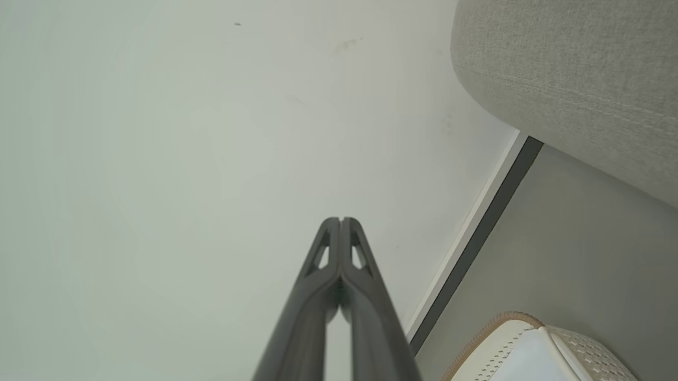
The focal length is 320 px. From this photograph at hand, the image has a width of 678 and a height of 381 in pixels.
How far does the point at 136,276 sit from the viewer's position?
0.653 meters

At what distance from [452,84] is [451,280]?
444 mm

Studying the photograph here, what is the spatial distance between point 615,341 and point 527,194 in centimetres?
30.3

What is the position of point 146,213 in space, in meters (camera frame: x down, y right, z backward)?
(0.045, -0.366, -0.599)

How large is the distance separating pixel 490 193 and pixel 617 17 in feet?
1.680

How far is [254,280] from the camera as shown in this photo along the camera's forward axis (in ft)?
2.260

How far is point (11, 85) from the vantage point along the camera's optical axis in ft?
1.578

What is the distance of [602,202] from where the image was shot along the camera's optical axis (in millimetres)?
488

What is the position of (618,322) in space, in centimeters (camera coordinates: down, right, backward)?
(18.9, 39.9, -41.9)

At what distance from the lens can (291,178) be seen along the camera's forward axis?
59.9 cm

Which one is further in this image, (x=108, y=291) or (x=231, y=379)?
(x=231, y=379)

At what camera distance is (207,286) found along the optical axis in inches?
26.87

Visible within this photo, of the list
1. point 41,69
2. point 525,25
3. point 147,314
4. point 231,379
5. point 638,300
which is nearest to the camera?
point 525,25

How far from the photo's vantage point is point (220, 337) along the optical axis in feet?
2.460

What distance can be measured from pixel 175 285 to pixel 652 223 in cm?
84.6

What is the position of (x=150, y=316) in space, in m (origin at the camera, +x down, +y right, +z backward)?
(0.286, -0.428, -0.701)

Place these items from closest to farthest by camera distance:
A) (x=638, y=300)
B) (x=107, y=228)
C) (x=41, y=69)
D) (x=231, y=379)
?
1. (x=638, y=300)
2. (x=41, y=69)
3. (x=107, y=228)
4. (x=231, y=379)

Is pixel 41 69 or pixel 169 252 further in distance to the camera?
pixel 169 252

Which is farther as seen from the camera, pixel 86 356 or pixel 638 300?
pixel 86 356

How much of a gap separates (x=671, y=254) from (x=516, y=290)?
0.266 meters

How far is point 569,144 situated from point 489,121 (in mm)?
356

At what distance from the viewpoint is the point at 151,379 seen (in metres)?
0.784

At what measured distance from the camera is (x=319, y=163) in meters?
0.593
